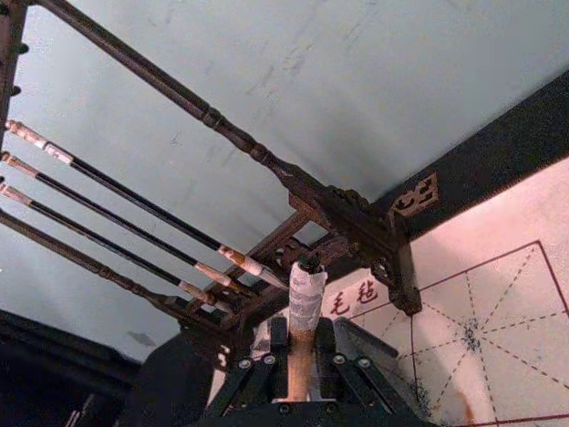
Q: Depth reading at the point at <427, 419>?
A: 8.7 in.
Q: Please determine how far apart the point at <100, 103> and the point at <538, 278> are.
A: 16.5 in.
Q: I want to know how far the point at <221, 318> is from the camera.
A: 17.0 in.
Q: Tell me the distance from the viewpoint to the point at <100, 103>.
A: 15.1 in.
